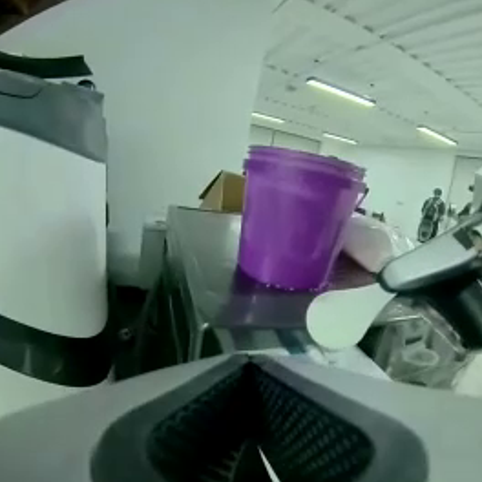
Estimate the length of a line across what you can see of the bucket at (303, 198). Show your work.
Physical span ≈ 12.5 cm
Edge pixels: (243, 210), (342, 229)
Apparent span = sqrt((342 - 243)^2 + (229 - 210)^2) = 101 px
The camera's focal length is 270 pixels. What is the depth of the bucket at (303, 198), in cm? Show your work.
Depth = focal length * physical span / apparent span = 270 * 12.5 / 101 = 33.4 cm
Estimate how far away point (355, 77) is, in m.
3.30
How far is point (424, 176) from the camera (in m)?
5.00
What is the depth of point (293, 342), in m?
0.28
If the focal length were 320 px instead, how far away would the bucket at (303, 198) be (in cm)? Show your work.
Depth = focal length * physical span / apparent span = 320 * 12.5 / 101 = 39.6 cm
